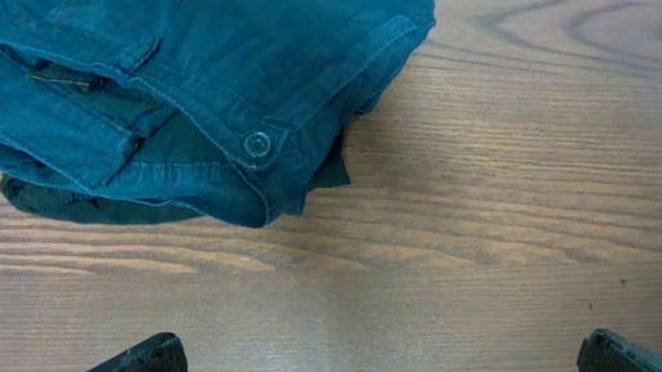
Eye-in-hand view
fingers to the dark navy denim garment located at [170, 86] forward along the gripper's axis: 17.5 centimeters
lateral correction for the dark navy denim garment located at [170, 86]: Left
